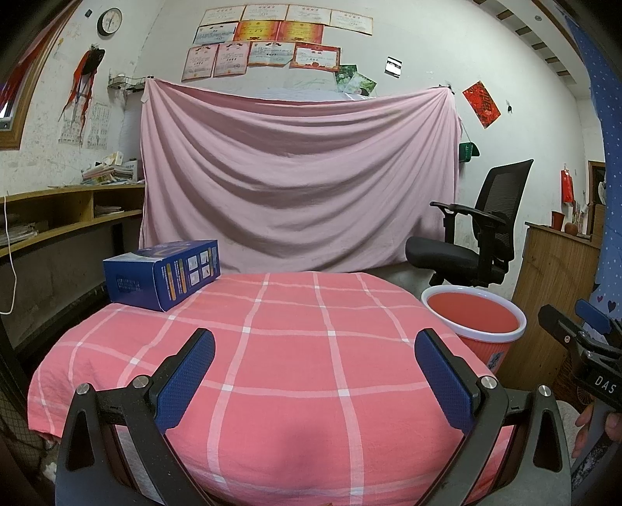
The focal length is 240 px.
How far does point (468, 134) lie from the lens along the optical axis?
1203mm

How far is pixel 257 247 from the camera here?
120.5 cm

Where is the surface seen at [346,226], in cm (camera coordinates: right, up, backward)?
(17.8, 18.9, -124.1)

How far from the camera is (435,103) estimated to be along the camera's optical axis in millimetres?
1100

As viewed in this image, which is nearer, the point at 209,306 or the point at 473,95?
the point at 209,306

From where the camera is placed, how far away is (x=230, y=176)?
107.9 cm

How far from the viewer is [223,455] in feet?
0.392

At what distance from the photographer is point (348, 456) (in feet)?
0.413

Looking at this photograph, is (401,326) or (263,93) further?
(263,93)

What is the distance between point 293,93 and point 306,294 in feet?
3.804

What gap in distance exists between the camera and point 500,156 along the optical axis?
1.261 metres

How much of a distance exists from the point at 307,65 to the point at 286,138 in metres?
0.505

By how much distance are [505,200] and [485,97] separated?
116.3 centimetres

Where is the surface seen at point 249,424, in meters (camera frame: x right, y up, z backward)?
(-0.048, -0.124, -0.148)

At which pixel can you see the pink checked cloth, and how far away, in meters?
(288, 350), 0.248 meters

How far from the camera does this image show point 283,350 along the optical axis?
248 millimetres

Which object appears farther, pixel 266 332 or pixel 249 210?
pixel 249 210

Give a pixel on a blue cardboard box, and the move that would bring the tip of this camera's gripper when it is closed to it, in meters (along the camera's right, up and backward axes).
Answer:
[163,274], offset (-0.205, 0.018, -0.153)

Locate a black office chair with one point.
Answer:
(478, 234)

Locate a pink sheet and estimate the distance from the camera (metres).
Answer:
(296, 179), 1.137 metres

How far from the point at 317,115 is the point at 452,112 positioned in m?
0.889
